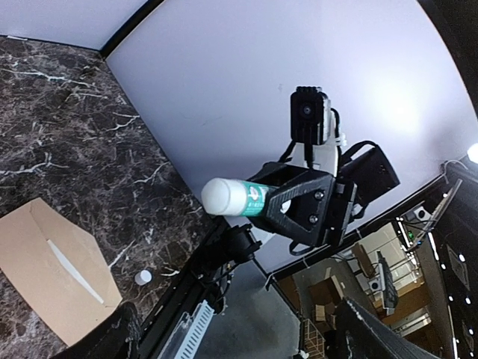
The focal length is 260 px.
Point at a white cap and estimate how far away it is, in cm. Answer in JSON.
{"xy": [225, 196], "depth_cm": 14.9}
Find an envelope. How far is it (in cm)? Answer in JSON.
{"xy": [52, 261], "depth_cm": 30.1}
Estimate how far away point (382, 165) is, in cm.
25.7
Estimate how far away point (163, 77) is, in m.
0.780
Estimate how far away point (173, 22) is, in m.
0.725
